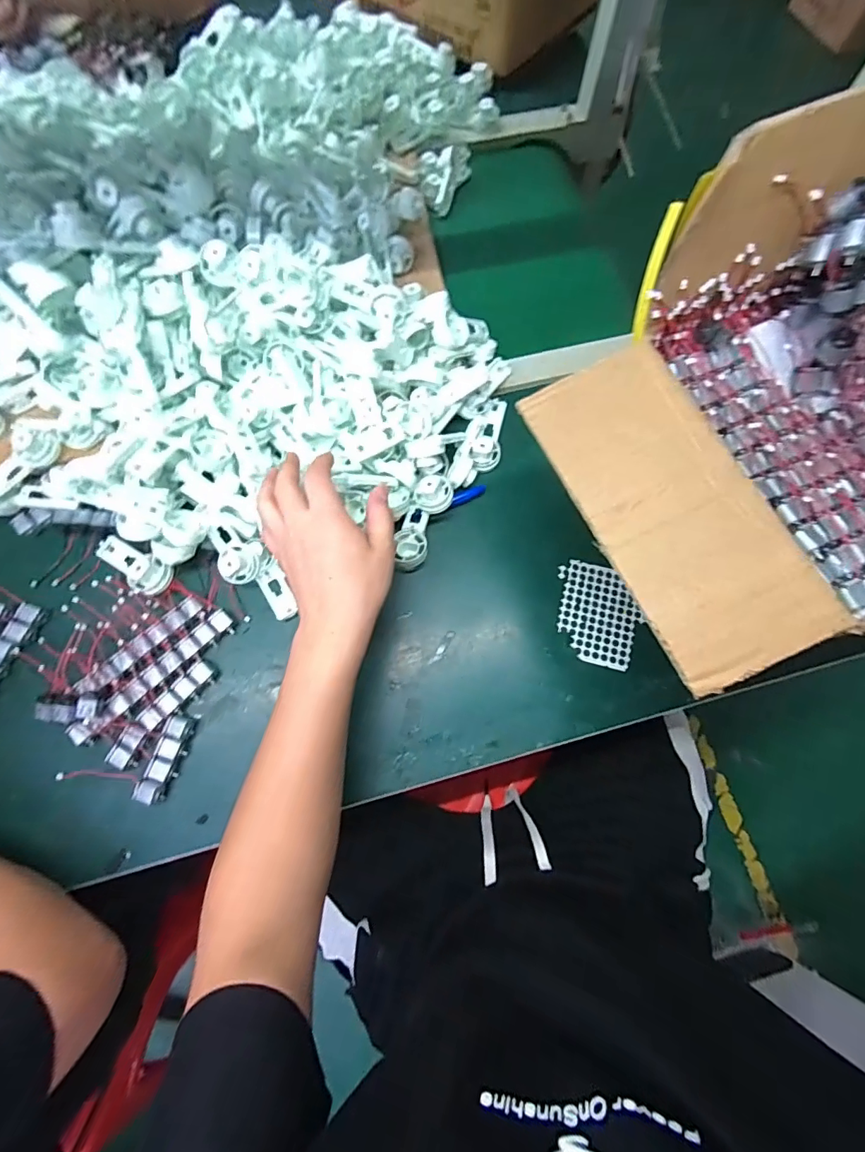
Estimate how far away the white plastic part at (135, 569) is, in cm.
48.7
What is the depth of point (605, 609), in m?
0.504
